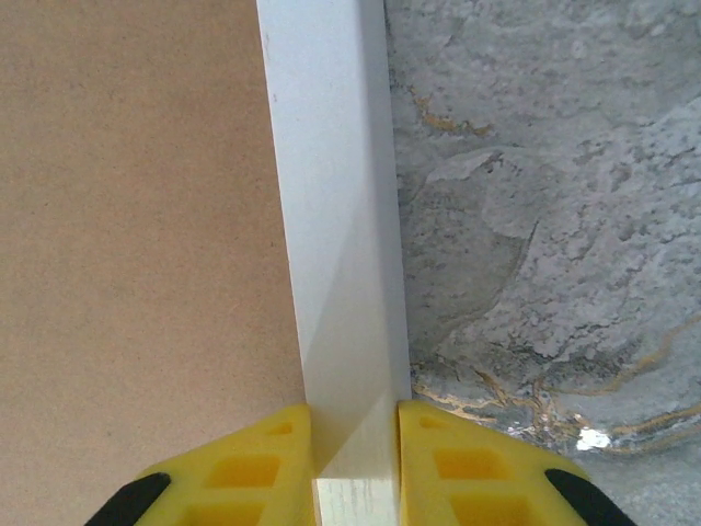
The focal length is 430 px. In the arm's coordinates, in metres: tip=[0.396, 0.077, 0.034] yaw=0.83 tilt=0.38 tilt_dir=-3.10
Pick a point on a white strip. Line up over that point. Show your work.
White strip: pixel (324, 46)
Spot straight below the gripper: (356, 425)
Gap right in the image ≈ -0.004 m
Gap up in the image ≈ 0.077 m
Image right, in the arm's axes = (cos(yaw), sin(yaw)) = (cos(0.83), sin(0.83)) = (0.675, 0.738)
Image up, in the arm's axes = (-sin(yaw), cos(yaw)) = (-0.738, 0.675)
Move = gap right * image right + gap up * image up = -0.004 * (0.675, 0.738) + 0.077 * (-0.738, 0.675) = (-0.060, 0.049) m
New position = tip + move = (0.396, 0.077) + (-0.060, 0.049) = (0.336, 0.126) m
Distance to move = sqrt((-0.060)^2 + 0.049^2) = 0.077 m
Already lined up (within 0.02 m)? 0.077 >= 0.02, so no
